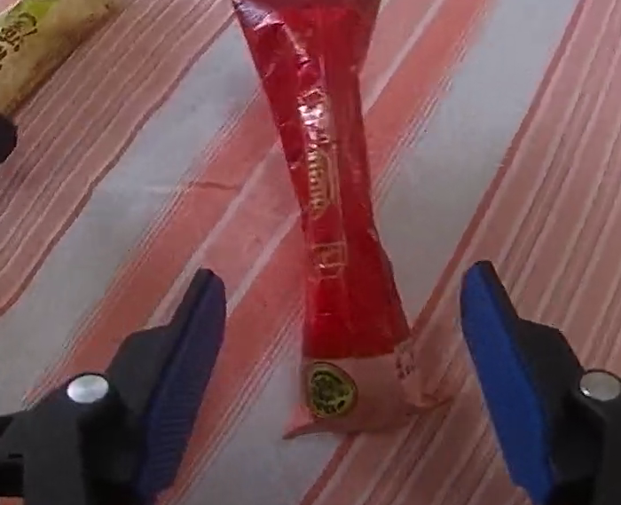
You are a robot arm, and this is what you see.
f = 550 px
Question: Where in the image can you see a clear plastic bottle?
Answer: can't see any clear plastic bottle

